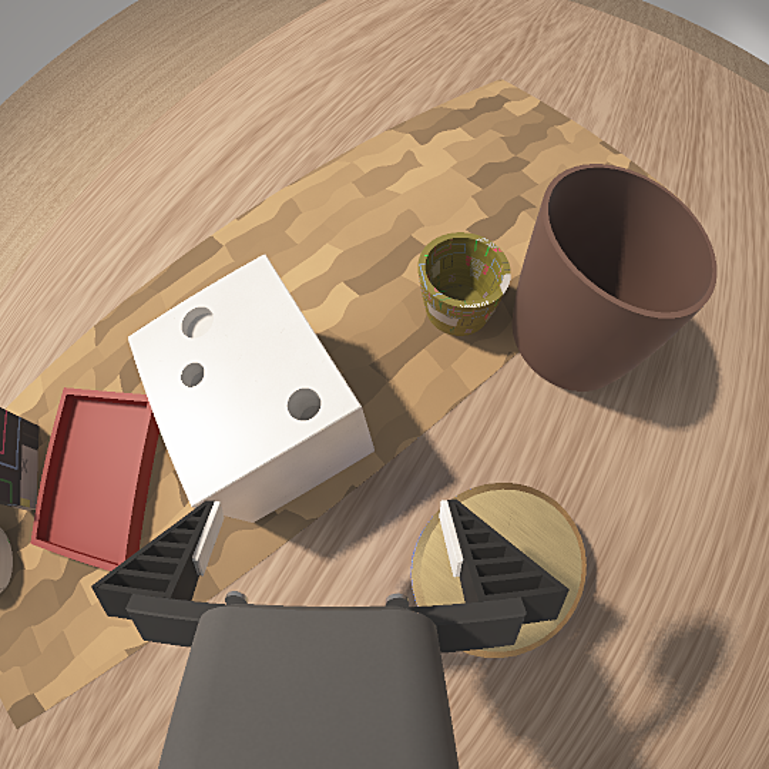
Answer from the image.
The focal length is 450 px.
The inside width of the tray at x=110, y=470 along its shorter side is 7.3 centimeters.
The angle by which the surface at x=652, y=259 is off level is 88 deg.
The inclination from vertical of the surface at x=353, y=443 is 0 deg.
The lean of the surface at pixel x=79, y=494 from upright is 90 deg.
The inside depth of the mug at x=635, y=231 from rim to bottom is 9.6 centimeters.
